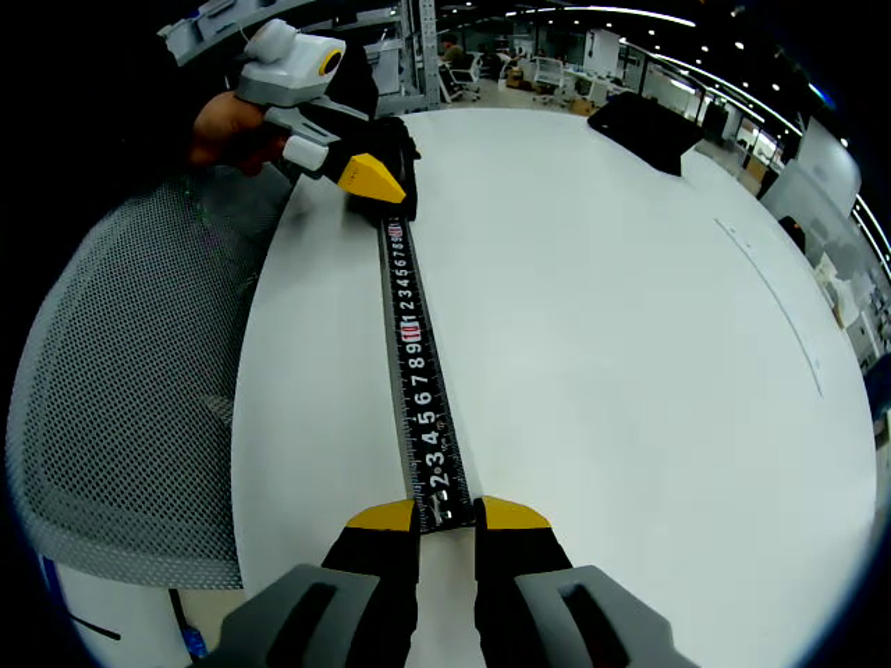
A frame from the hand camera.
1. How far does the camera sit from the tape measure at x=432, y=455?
Roughly 11.9 centimeters.
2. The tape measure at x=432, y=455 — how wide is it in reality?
Roughly 2.4 centimeters.
